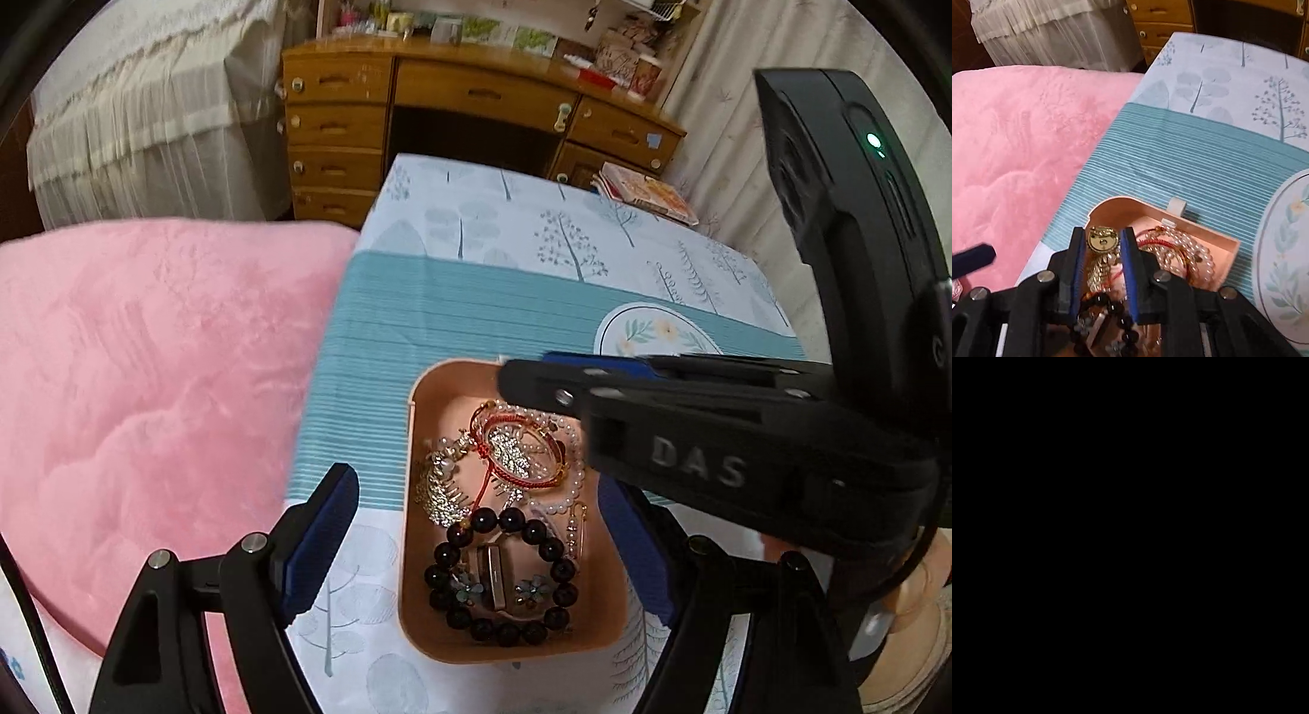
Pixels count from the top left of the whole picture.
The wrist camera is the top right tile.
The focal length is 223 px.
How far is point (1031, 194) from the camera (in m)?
0.476
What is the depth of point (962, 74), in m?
1.175
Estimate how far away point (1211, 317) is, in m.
0.062
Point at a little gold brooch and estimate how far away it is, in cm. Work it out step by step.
Location: (1103, 240)
Opposite edges: (1102, 226), (1102, 253)
Size in pixels = 253 - 226 = 27 px
Real size ≈ 1.5 cm
Depth = focal length * real size / size in pixels = 223 * 1.5 / 27 = 12.4 cm
